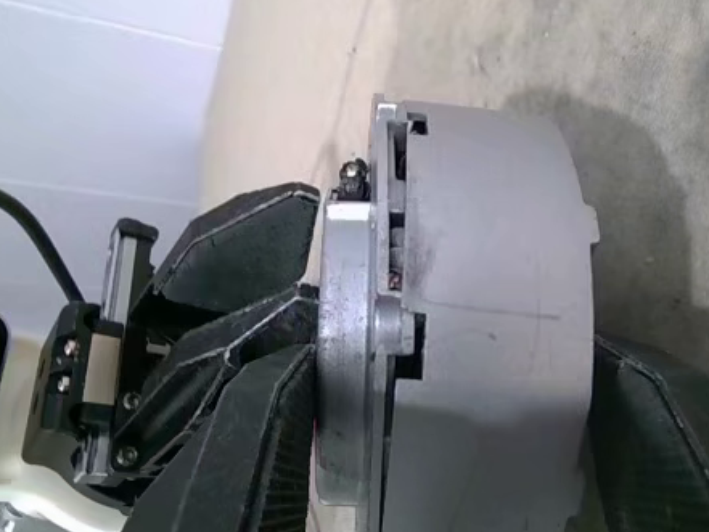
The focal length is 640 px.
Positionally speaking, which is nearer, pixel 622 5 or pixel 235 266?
pixel 622 5

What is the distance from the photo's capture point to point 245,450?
0.07 metres

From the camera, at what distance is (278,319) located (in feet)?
0.36

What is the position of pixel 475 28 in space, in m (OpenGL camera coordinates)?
(0.032, 0.064, -0.171)

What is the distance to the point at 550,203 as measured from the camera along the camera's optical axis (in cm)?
9.0

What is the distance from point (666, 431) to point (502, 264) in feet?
0.09

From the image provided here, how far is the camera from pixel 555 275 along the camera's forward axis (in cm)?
8.4

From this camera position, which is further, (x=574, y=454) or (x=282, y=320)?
(x=282, y=320)

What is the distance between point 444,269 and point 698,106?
5.0 centimetres

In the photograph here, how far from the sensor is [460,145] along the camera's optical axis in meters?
0.10

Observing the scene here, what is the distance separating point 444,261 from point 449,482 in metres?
0.03

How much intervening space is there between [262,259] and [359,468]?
0.09 m

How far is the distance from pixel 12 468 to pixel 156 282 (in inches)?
2.60

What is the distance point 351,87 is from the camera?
0.27 m

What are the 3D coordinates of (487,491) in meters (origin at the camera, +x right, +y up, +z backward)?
(0.018, -0.030, -0.082)

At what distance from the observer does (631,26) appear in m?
0.11

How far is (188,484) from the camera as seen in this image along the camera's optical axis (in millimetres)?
66

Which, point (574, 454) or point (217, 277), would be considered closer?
point (574, 454)

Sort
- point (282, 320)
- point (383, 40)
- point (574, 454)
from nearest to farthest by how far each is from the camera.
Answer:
point (574, 454)
point (282, 320)
point (383, 40)

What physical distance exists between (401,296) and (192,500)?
36 mm

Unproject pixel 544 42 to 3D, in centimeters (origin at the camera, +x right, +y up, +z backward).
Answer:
(4.2, 4.9, -13.9)

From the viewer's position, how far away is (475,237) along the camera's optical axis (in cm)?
8.6

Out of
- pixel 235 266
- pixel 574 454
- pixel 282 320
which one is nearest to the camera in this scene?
pixel 574 454
